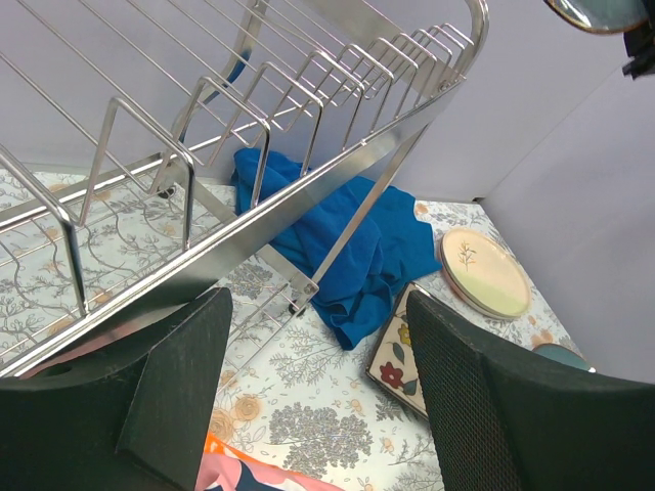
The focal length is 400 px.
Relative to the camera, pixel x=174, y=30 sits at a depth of 18.7 inches.
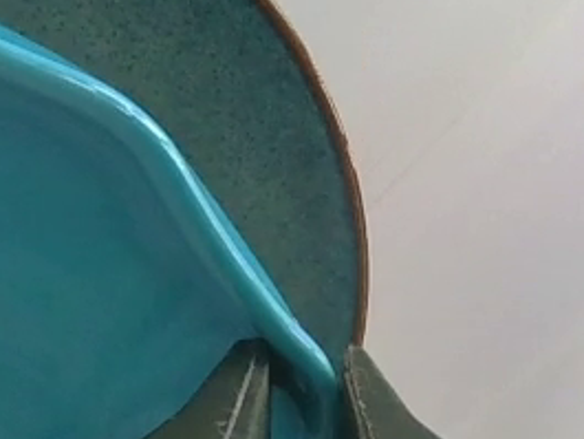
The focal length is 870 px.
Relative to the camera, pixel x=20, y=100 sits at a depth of 5.6 inches.
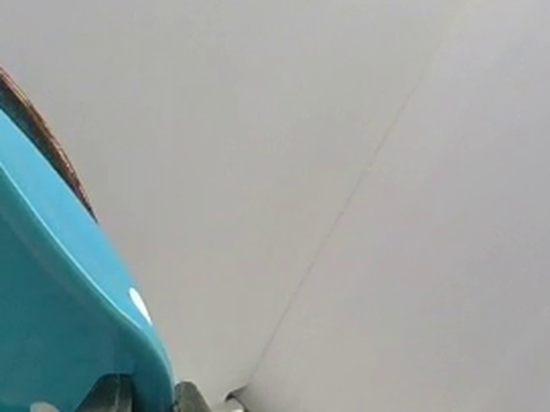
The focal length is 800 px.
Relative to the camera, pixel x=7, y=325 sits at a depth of 5.3 inches.
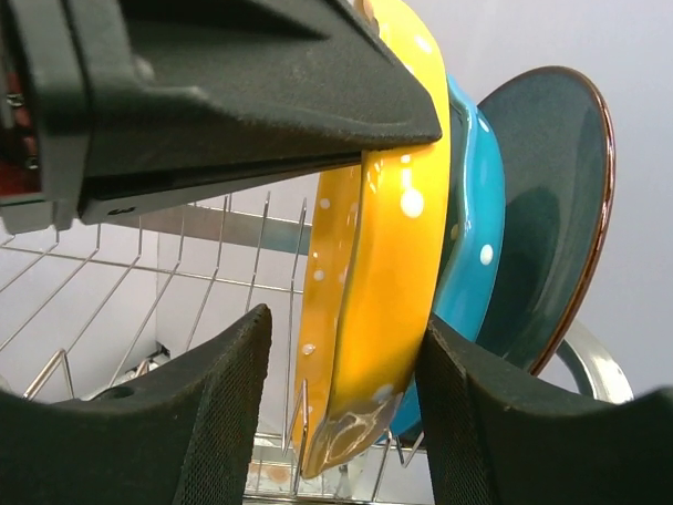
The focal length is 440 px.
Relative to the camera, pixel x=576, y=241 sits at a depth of 6.1 inches.
